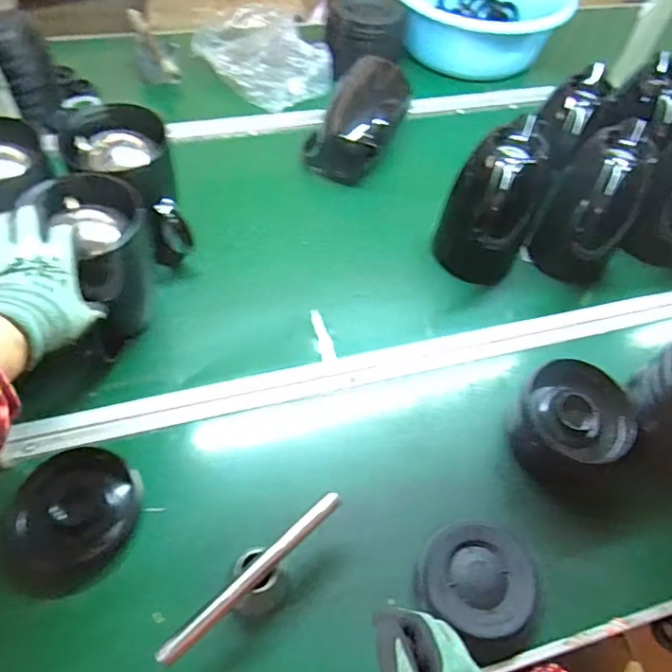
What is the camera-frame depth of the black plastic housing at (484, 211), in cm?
75.6
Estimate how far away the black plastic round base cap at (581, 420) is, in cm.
62.4
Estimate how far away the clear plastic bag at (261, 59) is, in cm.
105.9
